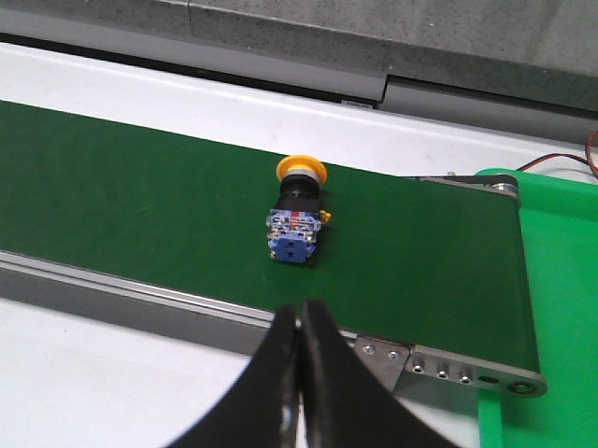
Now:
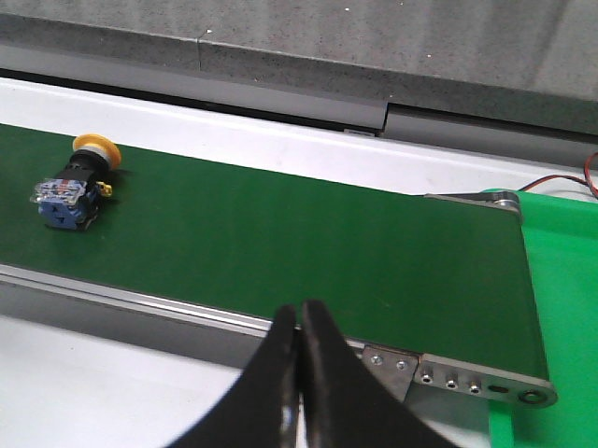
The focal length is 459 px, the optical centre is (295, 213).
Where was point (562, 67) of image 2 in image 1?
[569, 39]
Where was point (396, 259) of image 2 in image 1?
[391, 246]
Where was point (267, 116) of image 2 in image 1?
[262, 85]
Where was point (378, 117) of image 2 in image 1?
[377, 88]
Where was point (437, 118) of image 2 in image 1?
[438, 90]
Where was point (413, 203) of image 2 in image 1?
[411, 187]
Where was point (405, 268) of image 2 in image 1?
[400, 255]
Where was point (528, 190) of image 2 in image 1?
[527, 170]
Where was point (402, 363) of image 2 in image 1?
[394, 353]
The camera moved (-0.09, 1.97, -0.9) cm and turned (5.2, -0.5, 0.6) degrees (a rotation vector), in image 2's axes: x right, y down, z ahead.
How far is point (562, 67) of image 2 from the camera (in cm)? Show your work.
Same point in image 1: (569, 39)
Lens distortion: small
With the camera's turn undone = (569, 39) rotated by (-5.2, 0.5, -0.6) degrees = (565, 82)
Parallax in y = 82 − 67 = 15 px
Pixels from centre = 82 − 213 = -131 px
Depth = (focal length × move down − pixels from centre × move ahead) / parallax = (459 × 1.97 − (-131) × (-0.9)) / 15 = (904.23 − 117.9) / 15 = 786.33 / 15 = 52.4 cm
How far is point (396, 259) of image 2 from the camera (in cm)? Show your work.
Same point in image 1: (391, 246)
Lens distortion: small
With the camera's turn undone = (391, 246) rotated by (-5.2, 0.5, -0.6) degrees = (397, 287)
Parallax in y = 287 − 259 = 28 px
Pixels from centre = 287 − 213 = 74 px
Depth = (focal length × move down − pixels from centre × move ahead) / parallax = (459 × 1.97 − 74 × (-0.9)) / 28 = (904.23 − (-66.6)) / 28 = 970.83 / 28 = 34.7 cm
